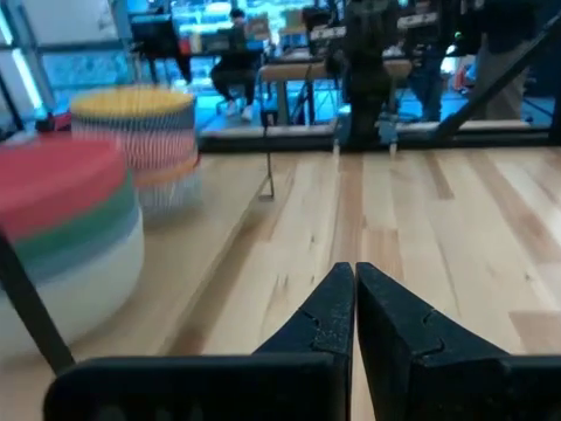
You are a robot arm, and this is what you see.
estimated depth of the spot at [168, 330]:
29 centimetres.
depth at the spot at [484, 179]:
58 centimetres.
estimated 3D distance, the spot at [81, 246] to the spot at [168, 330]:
9 centimetres.
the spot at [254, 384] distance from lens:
4 centimetres.
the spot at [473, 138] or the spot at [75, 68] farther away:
The spot at [75, 68].
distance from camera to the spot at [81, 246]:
24 centimetres.
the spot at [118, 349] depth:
28 centimetres.
